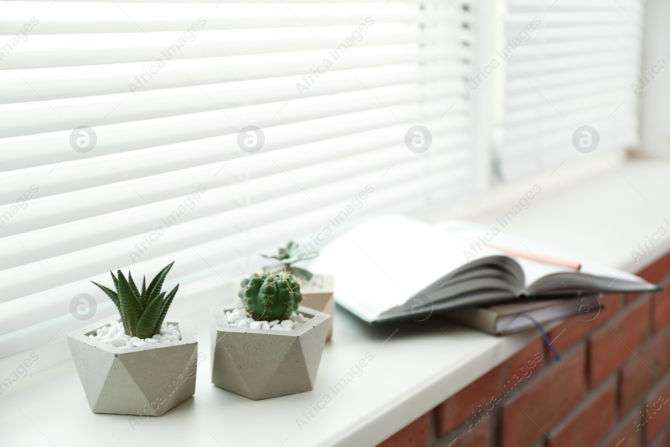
Can I get the width of the faceted gray planter at 136,371?
Options: 23.2 centimetres | 13.2 centimetres | 7.5 centimetres
Answer:
7.5 centimetres
I need to know which of the book page at 532,251 and the faceted gray planter at 136,371 is farther from the camera.
Options: the faceted gray planter | the book page
Answer:
the book page
What is the Euclidean distance between the closed book at 522,313 and the faceted gray planter at 136,371?
Options: 30.5 centimetres | 15.2 centimetres | 7.6 centimetres
Answer:
30.5 centimetres
What would a ruler say the open book at 452,268 is, lengthwise?
Options: 46.9 centimetres | 27.8 centimetres
Answer:
27.8 centimetres
